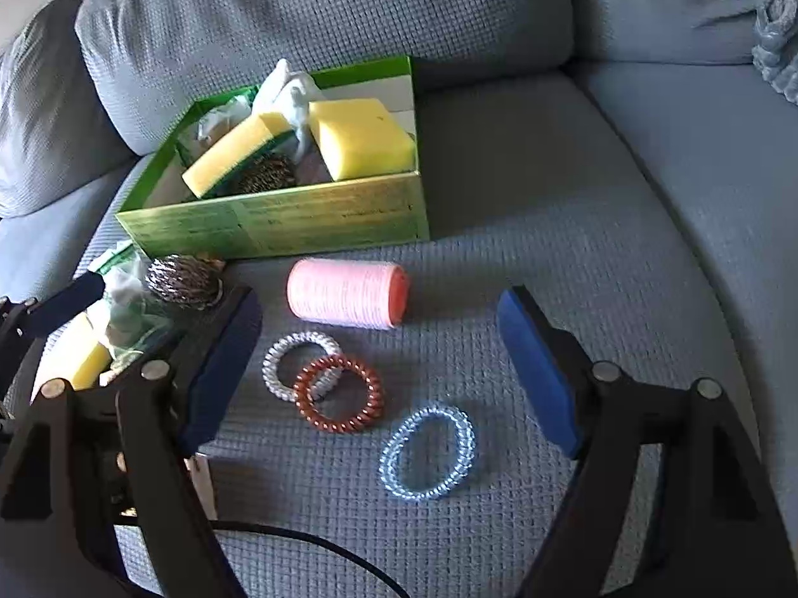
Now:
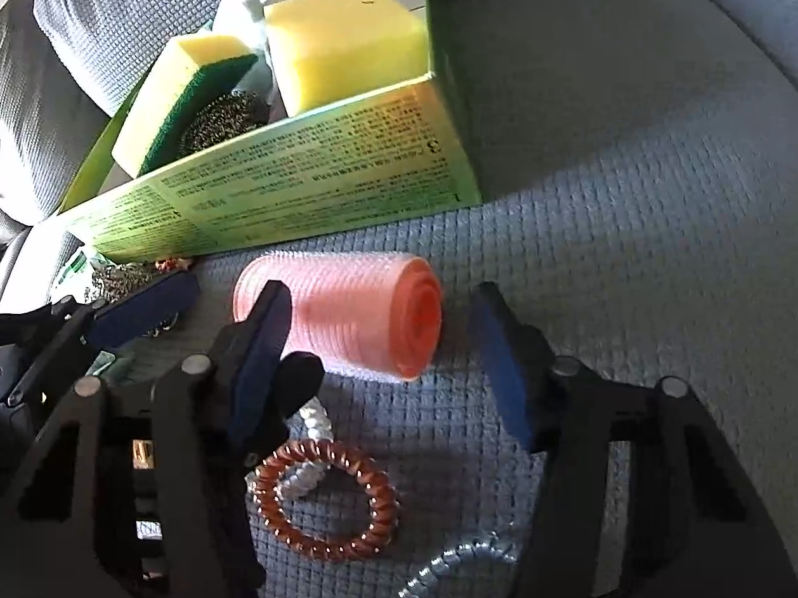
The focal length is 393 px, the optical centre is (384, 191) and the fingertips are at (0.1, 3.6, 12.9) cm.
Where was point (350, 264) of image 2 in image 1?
[362, 267]
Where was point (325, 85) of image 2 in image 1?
[354, 168]
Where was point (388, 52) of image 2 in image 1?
[391, 155]
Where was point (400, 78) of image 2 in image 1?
[394, 169]
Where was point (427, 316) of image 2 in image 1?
[401, 296]
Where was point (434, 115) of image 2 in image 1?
[414, 193]
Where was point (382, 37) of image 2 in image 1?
[389, 146]
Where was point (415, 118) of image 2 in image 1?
[402, 194]
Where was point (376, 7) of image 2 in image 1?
[385, 123]
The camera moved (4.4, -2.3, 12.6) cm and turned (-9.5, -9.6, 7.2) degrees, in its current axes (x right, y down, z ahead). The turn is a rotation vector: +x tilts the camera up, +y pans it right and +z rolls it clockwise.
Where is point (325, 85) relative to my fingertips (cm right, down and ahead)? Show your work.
Same point in image 1: (354, 168)
Lens distortion: small
Without the rotation = (354, 168) rotated by (9.5, 9.6, -7.2) degrees = (413, 101)
Disparity in x = 413 - 325 = 88 px
Pixels from centre = 413 - 384 = 29 px
Depth = (focal length * move right - pixels from centre * move ahead) / disparity = (393 * 4.4 - 29 * 12.6) / 88 = (1729.2 - 365.4) / 88 = 1363.8 / 88 = 15.5 cm
Right of the camera: about -2.4 cm
Down from the camera: about -4.4 cm
Offset = (right, down, depth) - fingertips = (-2.4, -4.4, 15.5) - (0.1, 3.6, 12.9) = (-2.5, -8.0, 2.6) cm
Between the fingers? no
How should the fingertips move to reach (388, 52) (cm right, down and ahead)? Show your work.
Same point in image 1: (391, 155)
Lens distortion: small
Without the rotation = (391, 155) rotated by (9.5, 9.6, -7.2) degrees = (450, 82)
Disparity in x = 450 - 388 = 62 px
Pixels from centre = 450 - 384 = 66 px
Depth = (focal length * move right - pixels from centre * move ahead) / disparity = (393 * 4.4 - 66 * 12.6) / 62 = (1729.2 - 831.6) / 62 = 897.6 / 62 = 14.5 cm
Right of the camera: about 0.2 cm
Down from the camera: about -5.4 cm
Offset = (right, down, depth) - fingertips = (0.2, -5.4, 14.5) - (0.1, 3.6, 12.9) = (0.1, -9.0, 1.6) cm
Between the fingers? no
